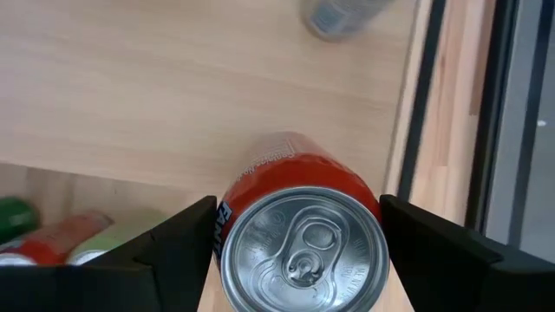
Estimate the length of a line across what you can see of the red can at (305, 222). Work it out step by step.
Actual size ≈ 5.5 cm
Edge pixels: (217, 222), (378, 222)
Size in the image = 378 − 217 = 161 px
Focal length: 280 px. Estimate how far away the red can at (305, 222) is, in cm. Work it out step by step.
Depth = focal length × actual size / size in the image = 280 × 5.5 / 161 = 9.6 cm
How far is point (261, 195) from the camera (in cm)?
9.3
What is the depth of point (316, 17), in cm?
20.2
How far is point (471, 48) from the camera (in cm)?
38.4
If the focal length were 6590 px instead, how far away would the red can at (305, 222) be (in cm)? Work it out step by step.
Depth = focal length × actual size / size in the image = 6590 × 5.5 / 161 = 225.1 cm
